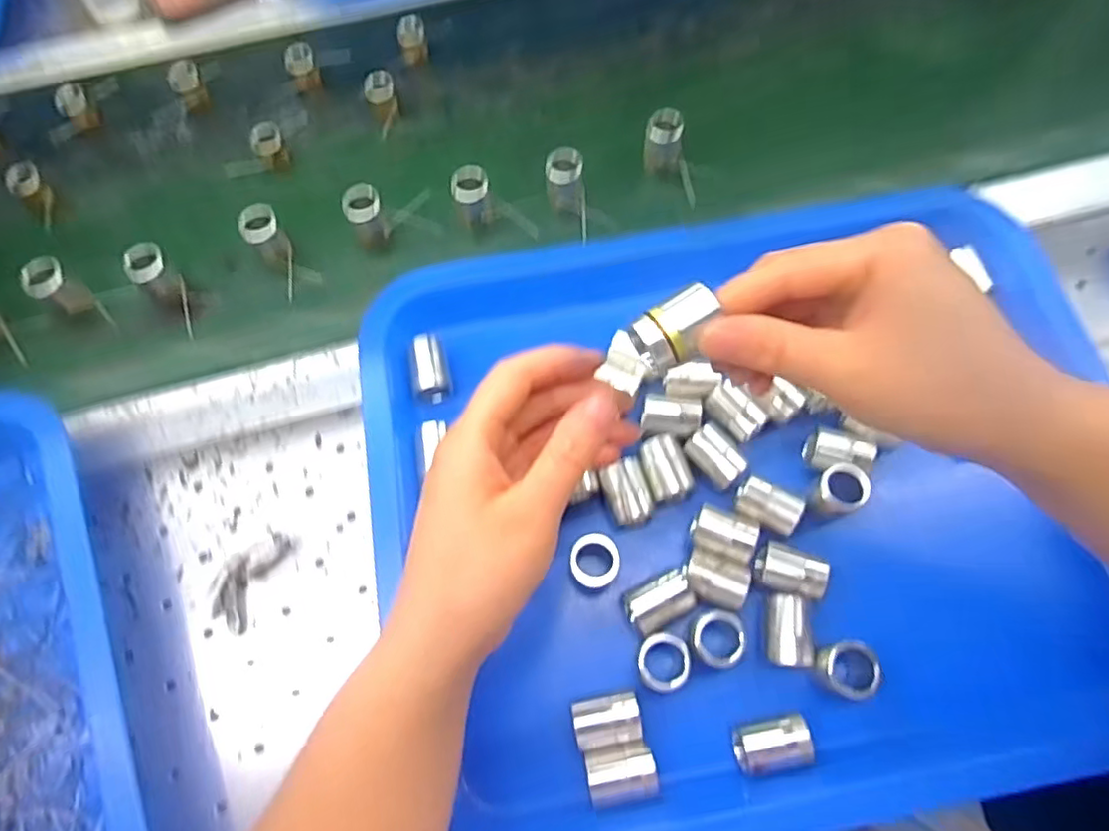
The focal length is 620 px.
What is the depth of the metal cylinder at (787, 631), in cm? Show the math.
Edge pixels: (788, 594), (790, 668)
Physical size ≈ 3.6 cm
Size in the image = √((790 − 788)² + (668 − 594)²) = 74 px
Distance from the camera = focal length × physical size / size in the image = 620 × 3.6 / 74 = 30.2 cm
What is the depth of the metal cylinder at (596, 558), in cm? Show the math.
Edge pixels: (594, 532), (594, 592)
Physical size ≈ 2.9 cm
Size in the image = 592 − 532 = 60 px
Distance from the camera = focal length × physical size / size in the image = 620 × 2.9 / 60 = 30.0 cm
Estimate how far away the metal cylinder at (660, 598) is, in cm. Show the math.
Edge pixels: (628, 620), (689, 587)
Physical size ≈ 3.4 cm
Size in the image = √((689 − 628)² + (620 − 587)²) = 69 px
Distance from the camera = focal length × physical size / size in the image = 620 × 3.4 / 69 = 30.6 cm
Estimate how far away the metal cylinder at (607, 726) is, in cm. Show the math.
Edge pixels: (573, 728), (640, 714)
Physical size ≈ 3.1 cm
Size in the image = √((640 − 573)² + (728 − 714)²) = 68 px
Distance from the camera = focal length × physical size / size in the image = 620 × 3.1 / 68 = 28.3 cm
